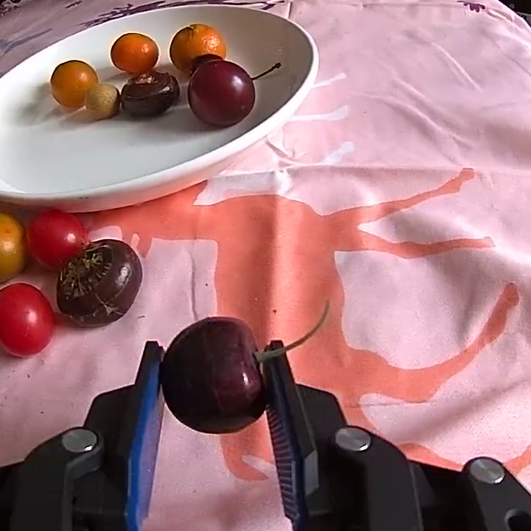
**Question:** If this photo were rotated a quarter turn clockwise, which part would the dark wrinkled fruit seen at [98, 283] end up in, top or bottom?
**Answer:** top

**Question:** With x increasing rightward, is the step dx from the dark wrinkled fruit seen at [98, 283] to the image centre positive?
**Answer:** yes

